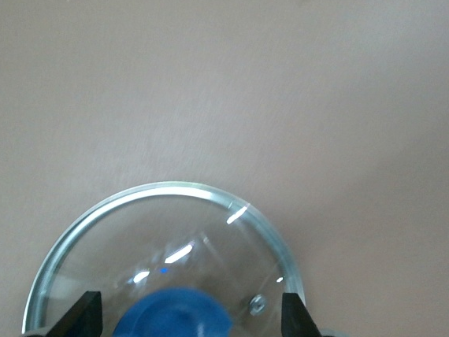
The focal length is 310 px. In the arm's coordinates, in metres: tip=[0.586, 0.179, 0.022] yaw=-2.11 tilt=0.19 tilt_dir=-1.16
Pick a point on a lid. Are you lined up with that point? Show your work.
Lid: at (165, 248)
Where the gripper would land: (193, 298)
Error right in the image ≈ -0.015 m
Error up in the image ≈ 0.024 m
Image right, in the arm's axes = (cos(yaw), sin(yaw)) = (cos(-2.11), sin(-2.11)) = (-0.513, -0.858)
Image up, in the arm's axes = (-sin(yaw), cos(yaw)) = (0.858, -0.513)
Move = error right * image right + error up * image up = -0.015 * (-0.513, -0.858) + 0.024 * (0.858, -0.513) = (0.028, 0.001) m
New position = tip + move = (0.586, 0.179) + (0.028, 0.001) = (0.614, 0.180) m
Length of the move = sqrt(0.028^2 + 0.001^2) = 0.028 m
Lined up (within 0.02 m)? 0.028 >= 0.02, so no
